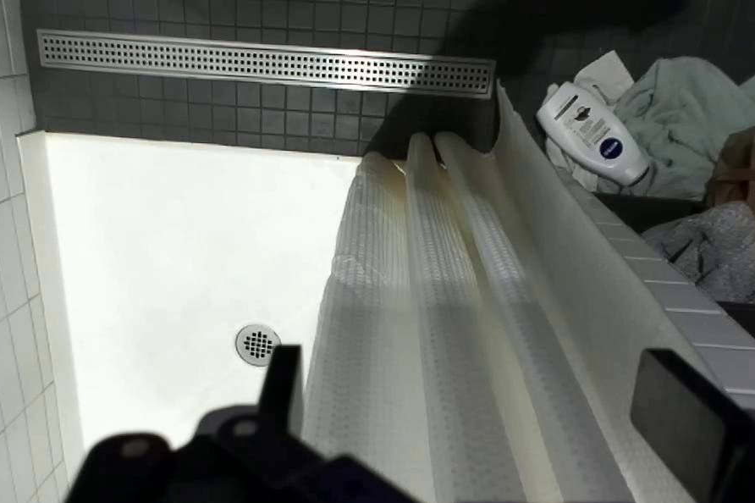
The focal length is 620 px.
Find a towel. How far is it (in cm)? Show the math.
Pixel: (685, 107)
Endpoints: (689, 198), (699, 59)
Size in pixels = √((699 − 689)² + (198 − 59)²) = 139 px
Physical size ≈ 25.8 cm
Distance = focal length × physical size ÷ size in pixels = 620 × 25.8 ÷ 139 = 115.1 cm
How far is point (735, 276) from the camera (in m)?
0.83
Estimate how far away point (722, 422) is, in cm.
12.5
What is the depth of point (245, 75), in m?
1.25
